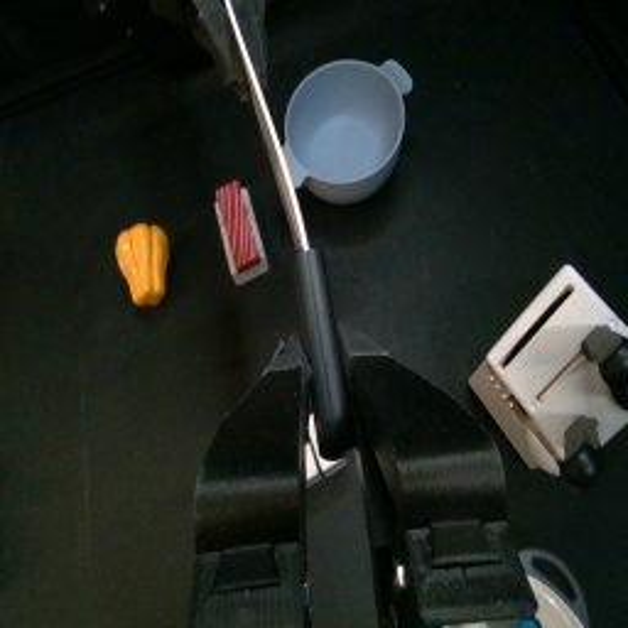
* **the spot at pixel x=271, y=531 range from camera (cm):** 7.0
